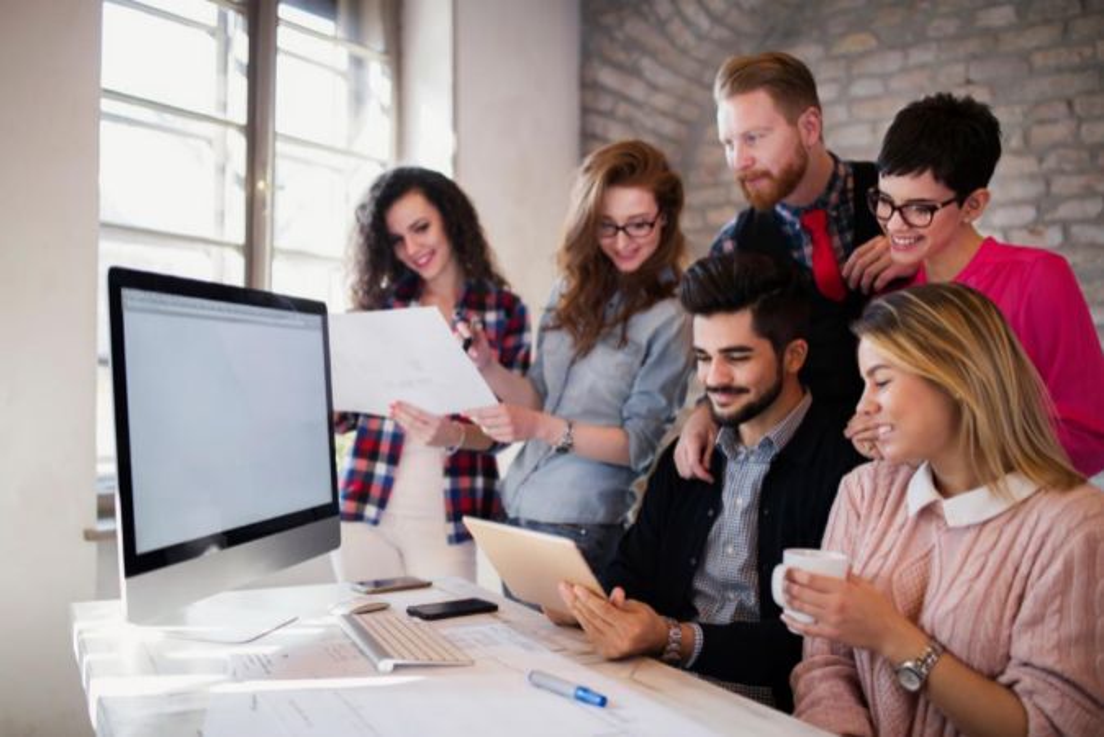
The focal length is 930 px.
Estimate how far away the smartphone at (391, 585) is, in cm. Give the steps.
Edge pixels: (352, 589), (431, 581)
Physical span across the line of sight ≈ 14.0 cm
Apparent span = √((431 - 352)² + (589 - 581)²) = 79 px
Depth = focal length · physical span / apparent span = 930 · 14.0 / 79 = 164.8 cm
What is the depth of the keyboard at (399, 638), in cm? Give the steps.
Edge pixels: (341, 617), (472, 663)
Physical span across the line of sight ≈ 18.1 cm
Apparent span = √((472 - 341)² + (663 - 617)²) = 139 px
Depth = focal length · physical span / apparent span = 930 · 18.1 / 139 = 121.1 cm
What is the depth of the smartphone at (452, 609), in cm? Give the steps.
Edge pixels: (408, 615), (496, 603)
Physical span across the line of sight ≈ 13.8 cm
Apparent span = √((496 - 408)² + (615 - 603)²) = 89 px
Depth = focal length · physical span / apparent span = 930 · 13.8 / 89 = 144.2 cm
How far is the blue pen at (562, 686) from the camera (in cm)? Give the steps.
Edge pixels: (527, 675), (608, 703)
Physical span across the line of sight ≈ 9.5 cm
Apparent span = √((608 - 527)² + (703 - 675)²) = 86 px
Depth = focal length · physical span / apparent span = 930 · 9.5 / 86 = 102.7 cm
